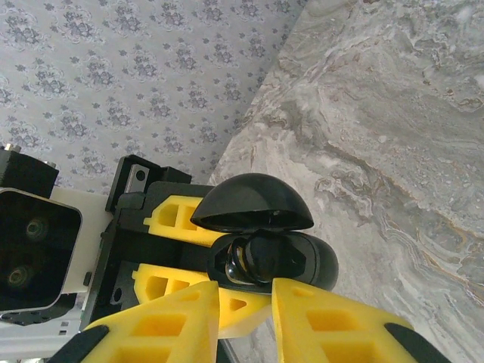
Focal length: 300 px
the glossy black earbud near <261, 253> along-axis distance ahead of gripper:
0.006 meters
